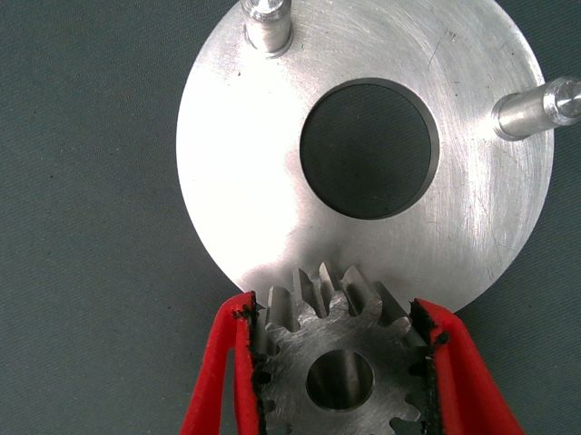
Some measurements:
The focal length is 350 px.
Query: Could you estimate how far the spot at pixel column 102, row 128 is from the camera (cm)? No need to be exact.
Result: roughly 13cm
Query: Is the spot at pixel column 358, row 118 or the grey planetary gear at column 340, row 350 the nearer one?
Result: the grey planetary gear at column 340, row 350
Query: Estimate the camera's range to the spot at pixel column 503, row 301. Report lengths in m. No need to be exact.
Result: roughly 0.14m
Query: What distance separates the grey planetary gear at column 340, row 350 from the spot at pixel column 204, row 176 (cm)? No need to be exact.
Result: roughly 7cm
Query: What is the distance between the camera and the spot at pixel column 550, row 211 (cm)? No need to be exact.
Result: roughly 14cm
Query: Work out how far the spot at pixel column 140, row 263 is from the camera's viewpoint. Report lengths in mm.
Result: roughly 130mm
